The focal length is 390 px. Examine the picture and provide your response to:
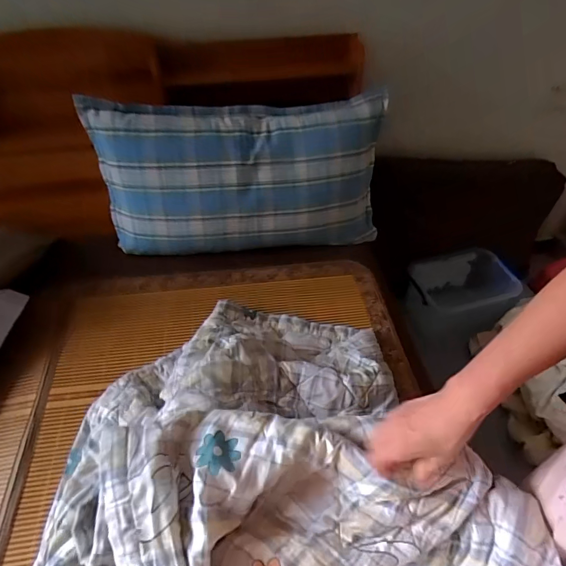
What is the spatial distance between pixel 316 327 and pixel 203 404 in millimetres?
332

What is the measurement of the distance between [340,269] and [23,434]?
0.745 meters

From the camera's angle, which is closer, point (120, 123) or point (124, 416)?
point (124, 416)

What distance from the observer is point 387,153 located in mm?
1105

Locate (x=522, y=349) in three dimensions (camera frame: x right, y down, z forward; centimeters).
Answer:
(24.3, 6.7, 40.1)

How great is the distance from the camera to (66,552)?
0.552 metres

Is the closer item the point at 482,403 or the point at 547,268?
the point at 482,403

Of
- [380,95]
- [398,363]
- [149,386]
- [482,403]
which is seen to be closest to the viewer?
[482,403]

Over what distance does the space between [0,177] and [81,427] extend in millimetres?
628

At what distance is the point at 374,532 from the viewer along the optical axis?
49.8cm

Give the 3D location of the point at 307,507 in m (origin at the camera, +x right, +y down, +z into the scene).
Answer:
(0.033, 0.298, 0.525)

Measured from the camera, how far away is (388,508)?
502 mm

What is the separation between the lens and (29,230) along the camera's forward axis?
1023mm

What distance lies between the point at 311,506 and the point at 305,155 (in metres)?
0.696

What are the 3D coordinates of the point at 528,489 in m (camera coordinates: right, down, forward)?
(0.343, 0.288, 0.551)

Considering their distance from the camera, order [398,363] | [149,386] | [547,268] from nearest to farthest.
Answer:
[149,386] < [398,363] < [547,268]

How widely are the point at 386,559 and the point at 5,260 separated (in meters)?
0.878

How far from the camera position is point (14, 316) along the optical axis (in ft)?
2.496

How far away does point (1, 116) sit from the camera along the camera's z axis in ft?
3.007

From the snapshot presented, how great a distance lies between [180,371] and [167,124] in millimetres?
498

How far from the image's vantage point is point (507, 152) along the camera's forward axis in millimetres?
1256

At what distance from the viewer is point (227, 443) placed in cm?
52.6

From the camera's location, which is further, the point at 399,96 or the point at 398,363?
the point at 399,96
